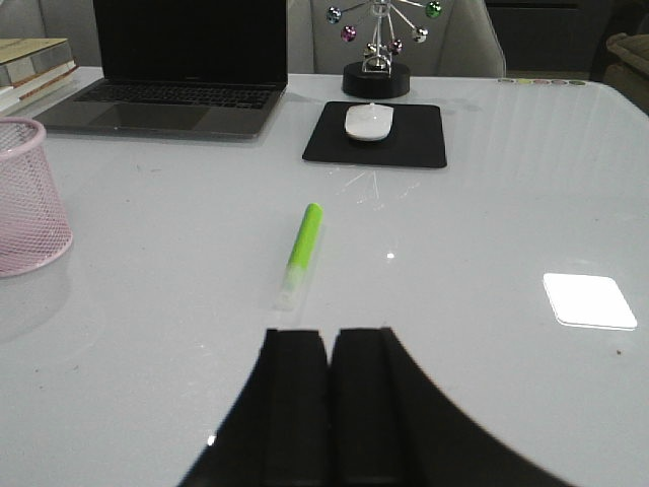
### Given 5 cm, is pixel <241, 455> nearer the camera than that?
no

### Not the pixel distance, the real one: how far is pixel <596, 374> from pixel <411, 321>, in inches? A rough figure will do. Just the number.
5

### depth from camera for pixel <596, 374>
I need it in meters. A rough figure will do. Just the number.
0.31

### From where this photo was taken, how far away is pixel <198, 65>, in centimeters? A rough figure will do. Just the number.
79

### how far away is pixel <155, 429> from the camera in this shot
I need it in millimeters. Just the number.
280

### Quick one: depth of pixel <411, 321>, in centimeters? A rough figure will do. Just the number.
35

